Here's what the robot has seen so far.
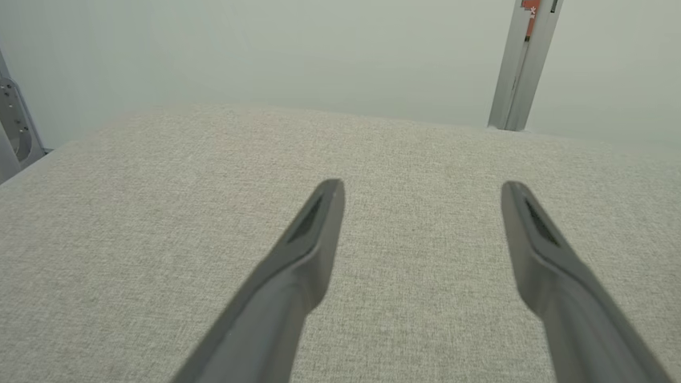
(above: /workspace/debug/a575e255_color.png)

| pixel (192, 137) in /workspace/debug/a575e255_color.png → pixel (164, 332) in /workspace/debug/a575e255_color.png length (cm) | 23 |
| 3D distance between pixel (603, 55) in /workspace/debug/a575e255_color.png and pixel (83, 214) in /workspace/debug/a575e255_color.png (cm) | 77 |
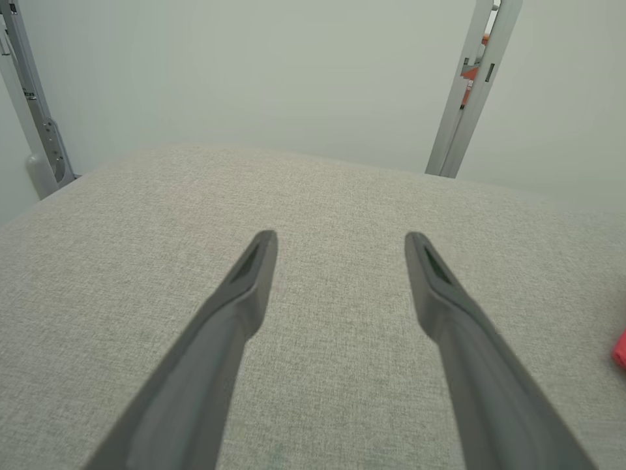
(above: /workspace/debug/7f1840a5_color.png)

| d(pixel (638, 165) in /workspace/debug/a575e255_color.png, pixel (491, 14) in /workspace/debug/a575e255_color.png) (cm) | 38 |
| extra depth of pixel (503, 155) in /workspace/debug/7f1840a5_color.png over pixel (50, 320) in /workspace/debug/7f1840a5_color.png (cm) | 48 |
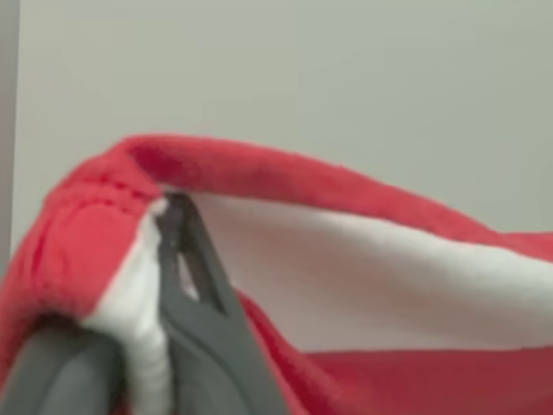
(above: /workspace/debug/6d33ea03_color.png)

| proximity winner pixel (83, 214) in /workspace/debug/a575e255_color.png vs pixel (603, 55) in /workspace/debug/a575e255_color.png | pixel (83, 214) in /workspace/debug/a575e255_color.png |
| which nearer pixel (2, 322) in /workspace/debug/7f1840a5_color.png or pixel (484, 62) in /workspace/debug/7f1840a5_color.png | pixel (2, 322) in /workspace/debug/7f1840a5_color.png |
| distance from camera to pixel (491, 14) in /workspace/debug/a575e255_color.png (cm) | 62 |
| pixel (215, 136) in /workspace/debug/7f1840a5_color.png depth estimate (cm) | 78 |
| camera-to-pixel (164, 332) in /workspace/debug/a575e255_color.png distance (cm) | 23 |
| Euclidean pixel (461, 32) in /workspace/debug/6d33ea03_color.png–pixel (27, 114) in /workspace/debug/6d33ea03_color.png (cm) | 42 |
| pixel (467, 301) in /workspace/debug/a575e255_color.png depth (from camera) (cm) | 23 |
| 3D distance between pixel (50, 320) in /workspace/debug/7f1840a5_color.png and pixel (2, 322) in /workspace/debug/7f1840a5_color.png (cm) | 3 |
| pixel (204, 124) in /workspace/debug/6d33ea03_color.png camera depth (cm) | 53 |
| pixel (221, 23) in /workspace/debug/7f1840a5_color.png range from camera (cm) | 64 |
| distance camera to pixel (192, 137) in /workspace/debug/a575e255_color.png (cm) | 41 |
